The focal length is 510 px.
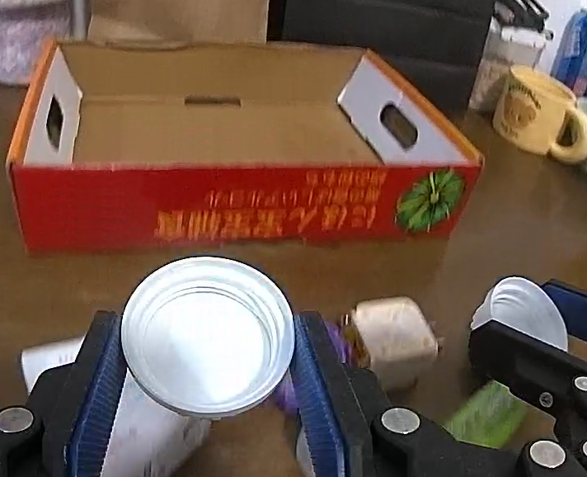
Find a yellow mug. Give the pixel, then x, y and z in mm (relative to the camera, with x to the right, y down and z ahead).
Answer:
(535, 114), at (292, -137, 543)

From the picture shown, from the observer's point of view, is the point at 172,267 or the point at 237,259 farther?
the point at 237,259

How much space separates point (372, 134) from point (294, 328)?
0.393 metres

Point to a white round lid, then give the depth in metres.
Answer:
(207,335), 0.117 metres

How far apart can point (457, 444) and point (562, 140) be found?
610 mm

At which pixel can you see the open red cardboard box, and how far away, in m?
(242, 210), 0.320 m

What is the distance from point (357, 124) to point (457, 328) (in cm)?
26.0

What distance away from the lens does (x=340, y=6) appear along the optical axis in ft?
1.629

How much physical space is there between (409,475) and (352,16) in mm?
516

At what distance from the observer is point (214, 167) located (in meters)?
0.290

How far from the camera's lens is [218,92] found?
499 mm

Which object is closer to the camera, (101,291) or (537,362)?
(537,362)

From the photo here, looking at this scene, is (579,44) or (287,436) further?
(579,44)

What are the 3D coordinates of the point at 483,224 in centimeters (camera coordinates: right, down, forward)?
(16.8, -0.9, 42.7)

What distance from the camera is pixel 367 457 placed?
0.074 m

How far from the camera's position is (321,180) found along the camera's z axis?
1.050 feet

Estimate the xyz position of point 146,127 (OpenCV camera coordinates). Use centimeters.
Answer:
(-13.4, -10.1, 44.3)

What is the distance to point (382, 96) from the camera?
1.577 feet

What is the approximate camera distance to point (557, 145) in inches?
22.02

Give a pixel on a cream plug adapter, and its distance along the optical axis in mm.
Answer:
(394, 342), 264 mm

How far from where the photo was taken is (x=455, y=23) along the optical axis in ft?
1.742
